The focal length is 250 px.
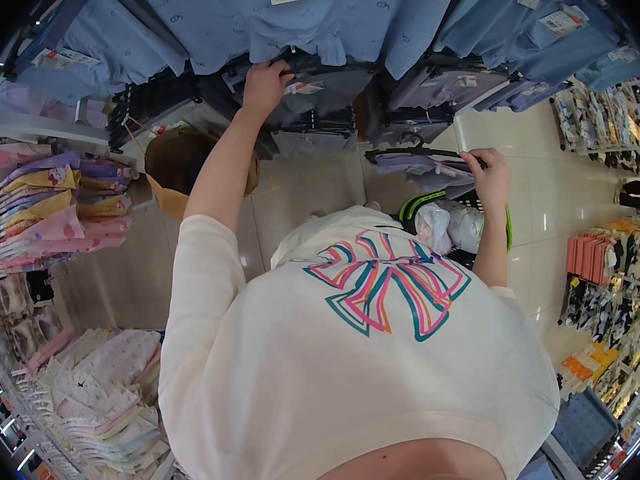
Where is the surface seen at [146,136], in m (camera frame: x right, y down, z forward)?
(-0.395, -0.240, 0.421)

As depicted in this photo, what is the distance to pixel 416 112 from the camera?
2.396ft

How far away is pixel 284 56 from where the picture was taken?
33.8 centimetres

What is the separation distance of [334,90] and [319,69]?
0.117 metres

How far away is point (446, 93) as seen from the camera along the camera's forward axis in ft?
1.725

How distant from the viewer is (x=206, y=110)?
446 mm

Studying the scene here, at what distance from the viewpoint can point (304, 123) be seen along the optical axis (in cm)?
81.6

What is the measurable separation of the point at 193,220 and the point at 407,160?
435mm

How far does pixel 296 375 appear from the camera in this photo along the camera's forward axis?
0.490ft

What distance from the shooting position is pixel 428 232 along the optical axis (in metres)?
0.909

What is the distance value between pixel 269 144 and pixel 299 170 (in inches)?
10.04

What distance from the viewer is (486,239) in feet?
1.111

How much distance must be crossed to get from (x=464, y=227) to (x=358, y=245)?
0.823 meters

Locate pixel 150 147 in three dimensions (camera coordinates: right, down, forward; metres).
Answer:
(-0.375, -0.208, 0.419)

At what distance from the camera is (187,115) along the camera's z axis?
16.90 inches

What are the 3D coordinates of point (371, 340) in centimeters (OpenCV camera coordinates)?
(3.8, 7.3, 16.5)

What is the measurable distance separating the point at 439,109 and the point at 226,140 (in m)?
0.805
